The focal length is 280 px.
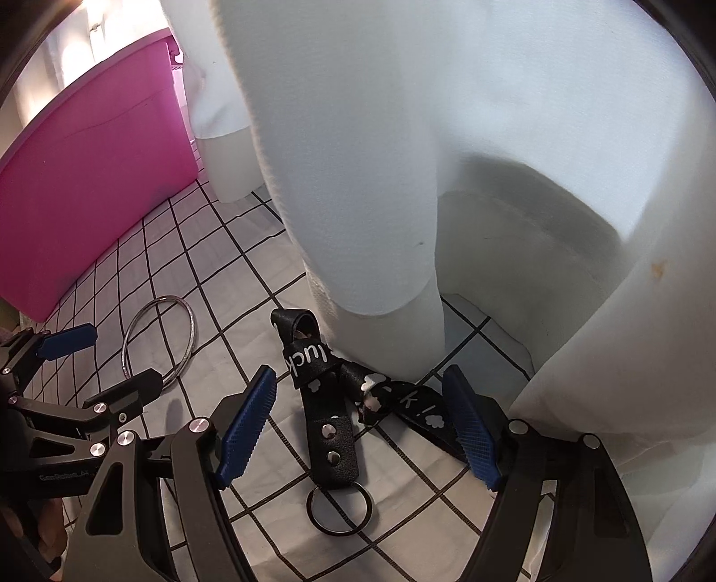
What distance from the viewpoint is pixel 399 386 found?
117 mm

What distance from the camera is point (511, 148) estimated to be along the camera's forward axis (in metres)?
0.082

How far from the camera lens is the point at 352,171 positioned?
44mm

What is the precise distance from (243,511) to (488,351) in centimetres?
15.4

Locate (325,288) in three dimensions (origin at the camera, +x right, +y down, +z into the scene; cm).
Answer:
(-0.9, -0.5, 7.4)

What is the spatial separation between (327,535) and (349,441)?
0.162 feet

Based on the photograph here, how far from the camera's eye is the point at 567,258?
8.6 cm

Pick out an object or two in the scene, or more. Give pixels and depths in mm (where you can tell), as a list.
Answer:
- bangle (159, 340)
- split ring (339, 511)
- pink bin (90, 178)
- black keychain strap (331, 430): 117 mm

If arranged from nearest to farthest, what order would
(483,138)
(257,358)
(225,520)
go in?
(225,520) → (483,138) → (257,358)

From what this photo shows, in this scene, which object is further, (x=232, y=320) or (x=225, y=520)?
(x=232, y=320)

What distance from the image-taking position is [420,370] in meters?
0.116

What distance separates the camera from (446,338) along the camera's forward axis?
0.144 m

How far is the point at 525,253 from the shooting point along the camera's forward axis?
10.5 centimetres

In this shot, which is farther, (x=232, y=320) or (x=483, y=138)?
(x=232, y=320)

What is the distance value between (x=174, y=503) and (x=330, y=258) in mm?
156

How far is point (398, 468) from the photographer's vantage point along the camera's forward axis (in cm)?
10.8

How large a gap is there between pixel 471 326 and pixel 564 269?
0.068 metres

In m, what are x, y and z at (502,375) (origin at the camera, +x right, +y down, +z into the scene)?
(0.077, 0.038, 0.131)
